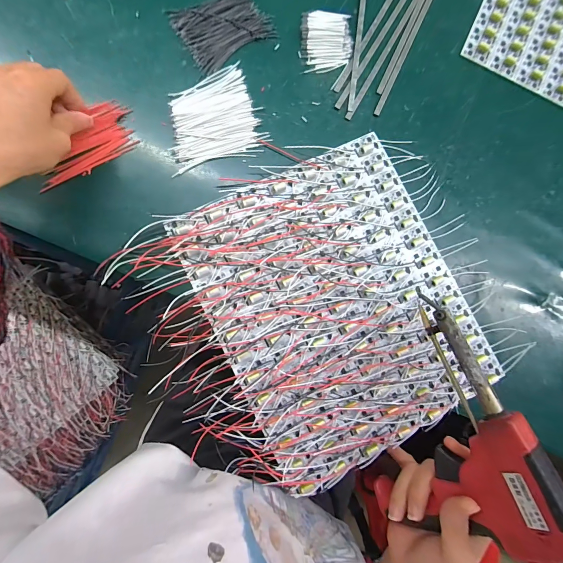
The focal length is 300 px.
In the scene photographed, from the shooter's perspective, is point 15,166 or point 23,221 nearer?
point 15,166

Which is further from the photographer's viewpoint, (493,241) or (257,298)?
(493,241)

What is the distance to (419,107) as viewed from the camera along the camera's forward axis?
34.0cm

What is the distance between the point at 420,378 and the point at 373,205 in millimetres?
182

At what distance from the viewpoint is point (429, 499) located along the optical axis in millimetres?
250

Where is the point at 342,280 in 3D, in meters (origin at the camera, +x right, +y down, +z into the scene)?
(0.062, -0.001, 0.302)

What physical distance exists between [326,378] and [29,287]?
0.556 meters

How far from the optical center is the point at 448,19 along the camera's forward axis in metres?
0.357

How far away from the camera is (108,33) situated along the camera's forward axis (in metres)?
0.310

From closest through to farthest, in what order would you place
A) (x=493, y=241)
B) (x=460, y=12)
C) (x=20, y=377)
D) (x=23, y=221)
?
1. (x=23, y=221)
2. (x=493, y=241)
3. (x=460, y=12)
4. (x=20, y=377)

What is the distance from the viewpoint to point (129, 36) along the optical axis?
313 mm

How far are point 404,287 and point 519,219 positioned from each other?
6.27 inches

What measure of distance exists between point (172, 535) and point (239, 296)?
0.599ft

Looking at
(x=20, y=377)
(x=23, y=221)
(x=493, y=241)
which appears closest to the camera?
(x=23, y=221)

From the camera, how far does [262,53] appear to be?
0.328m

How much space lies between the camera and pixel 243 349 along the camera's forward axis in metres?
0.285

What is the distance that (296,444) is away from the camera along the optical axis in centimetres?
28.2

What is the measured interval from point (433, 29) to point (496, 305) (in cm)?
32.9

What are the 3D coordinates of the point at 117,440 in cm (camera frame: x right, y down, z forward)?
(-31.1, 30.1, 56.5)

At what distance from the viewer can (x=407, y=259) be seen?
313 millimetres

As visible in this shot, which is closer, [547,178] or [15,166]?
[15,166]

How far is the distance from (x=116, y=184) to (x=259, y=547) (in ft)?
1.087

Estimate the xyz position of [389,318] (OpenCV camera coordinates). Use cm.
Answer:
(10.8, 3.7, 30.1)
